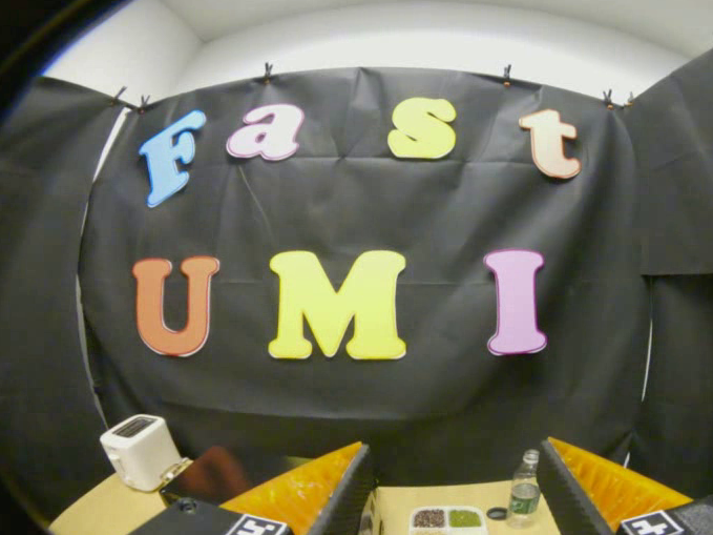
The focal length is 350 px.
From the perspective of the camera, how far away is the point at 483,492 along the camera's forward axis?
57.4 centimetres

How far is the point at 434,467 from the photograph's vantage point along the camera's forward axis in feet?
2.350

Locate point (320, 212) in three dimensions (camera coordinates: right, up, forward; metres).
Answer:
(-0.099, 0.163, 0.879)

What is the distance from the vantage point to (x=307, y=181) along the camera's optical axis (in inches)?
35.31

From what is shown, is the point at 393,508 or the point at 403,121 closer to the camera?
the point at 393,508

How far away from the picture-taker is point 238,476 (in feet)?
1.523

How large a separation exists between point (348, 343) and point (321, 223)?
1.154 feet

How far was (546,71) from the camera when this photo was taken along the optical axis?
93.2 cm

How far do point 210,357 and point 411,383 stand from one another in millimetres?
545

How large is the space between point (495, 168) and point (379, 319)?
563 mm

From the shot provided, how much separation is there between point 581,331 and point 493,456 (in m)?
0.469

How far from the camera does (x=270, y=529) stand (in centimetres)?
6.6

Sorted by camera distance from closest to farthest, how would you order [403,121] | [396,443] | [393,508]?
[393,508] → [396,443] → [403,121]

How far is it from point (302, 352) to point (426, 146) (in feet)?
2.339

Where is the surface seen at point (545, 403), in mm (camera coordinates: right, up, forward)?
(488, -407, 717)

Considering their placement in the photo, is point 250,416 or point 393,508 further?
point 250,416

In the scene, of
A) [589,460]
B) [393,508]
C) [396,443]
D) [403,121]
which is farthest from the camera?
[403,121]

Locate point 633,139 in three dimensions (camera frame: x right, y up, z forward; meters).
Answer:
(0.878, 0.556, 0.776)

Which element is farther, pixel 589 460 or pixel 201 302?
pixel 201 302

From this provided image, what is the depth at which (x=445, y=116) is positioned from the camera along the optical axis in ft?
2.973

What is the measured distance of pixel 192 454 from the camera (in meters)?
0.763

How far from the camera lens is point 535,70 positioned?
36.88 inches

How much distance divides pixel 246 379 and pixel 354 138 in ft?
2.611
